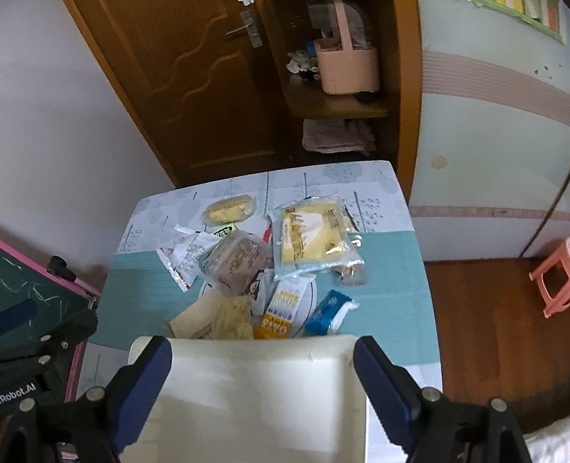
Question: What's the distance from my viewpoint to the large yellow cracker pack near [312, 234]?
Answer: 0.402 m

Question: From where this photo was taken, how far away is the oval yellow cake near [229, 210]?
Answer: 0.515 m

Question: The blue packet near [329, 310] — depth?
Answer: 0.358 m

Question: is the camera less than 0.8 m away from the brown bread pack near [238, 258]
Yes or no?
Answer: yes

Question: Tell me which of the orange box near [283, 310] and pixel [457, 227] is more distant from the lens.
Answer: pixel [457, 227]

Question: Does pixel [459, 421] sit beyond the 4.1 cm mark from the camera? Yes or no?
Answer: yes

